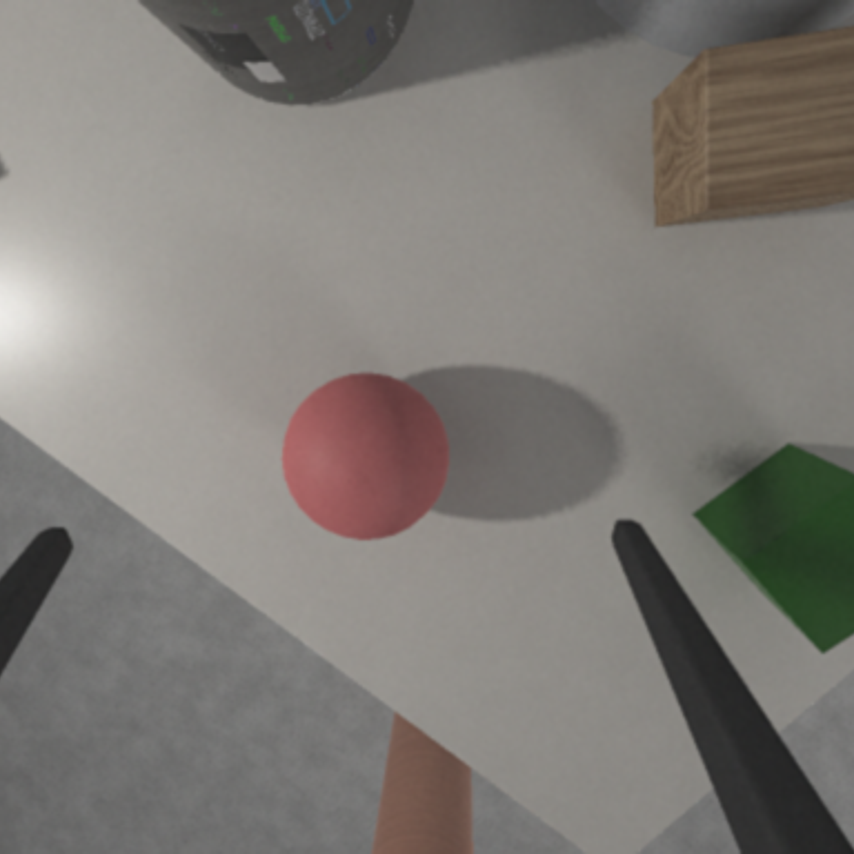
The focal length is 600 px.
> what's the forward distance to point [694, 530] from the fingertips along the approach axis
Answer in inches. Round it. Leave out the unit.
3
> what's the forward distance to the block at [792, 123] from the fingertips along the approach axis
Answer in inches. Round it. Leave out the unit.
3
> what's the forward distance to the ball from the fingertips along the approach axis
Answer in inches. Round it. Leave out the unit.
2
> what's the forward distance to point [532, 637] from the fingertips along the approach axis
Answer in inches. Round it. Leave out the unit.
2
